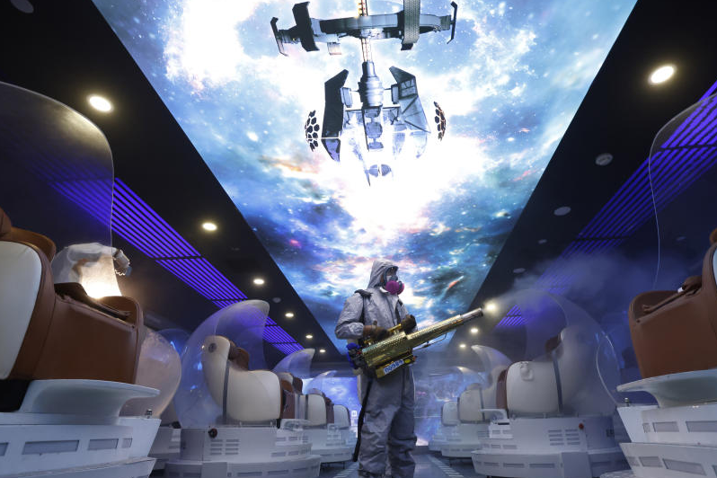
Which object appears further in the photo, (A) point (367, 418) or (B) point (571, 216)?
(B) point (571, 216)

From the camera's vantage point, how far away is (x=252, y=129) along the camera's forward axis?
618 cm

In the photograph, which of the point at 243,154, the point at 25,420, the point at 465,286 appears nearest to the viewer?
the point at 25,420

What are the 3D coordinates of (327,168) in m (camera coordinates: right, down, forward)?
(-0.53, -1.22, 7.11)

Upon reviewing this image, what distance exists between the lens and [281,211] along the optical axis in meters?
8.20

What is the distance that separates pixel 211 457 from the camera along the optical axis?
159 inches

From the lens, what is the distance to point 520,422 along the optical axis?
442 cm

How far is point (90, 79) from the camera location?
4.63 metres

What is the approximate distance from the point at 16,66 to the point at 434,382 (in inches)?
444

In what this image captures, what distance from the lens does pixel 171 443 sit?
581cm

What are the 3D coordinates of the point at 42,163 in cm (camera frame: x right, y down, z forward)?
(-156, -37, 206)

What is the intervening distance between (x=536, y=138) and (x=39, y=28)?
6274 mm

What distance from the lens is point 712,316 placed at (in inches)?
53.9

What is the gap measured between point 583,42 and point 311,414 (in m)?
8.92

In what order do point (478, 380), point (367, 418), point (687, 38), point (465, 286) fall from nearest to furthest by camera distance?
point (367, 418) < point (687, 38) < point (478, 380) < point (465, 286)

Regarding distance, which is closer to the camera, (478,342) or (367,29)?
(367,29)

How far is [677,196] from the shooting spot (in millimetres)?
1958

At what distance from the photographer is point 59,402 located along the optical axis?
146cm

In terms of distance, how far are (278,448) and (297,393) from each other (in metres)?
3.48

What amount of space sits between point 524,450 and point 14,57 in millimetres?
6703

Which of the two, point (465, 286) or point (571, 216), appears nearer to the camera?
point (571, 216)

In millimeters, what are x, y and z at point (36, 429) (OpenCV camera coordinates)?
(-1031, 611, 1324)

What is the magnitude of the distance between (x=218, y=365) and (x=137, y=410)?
84 centimetres
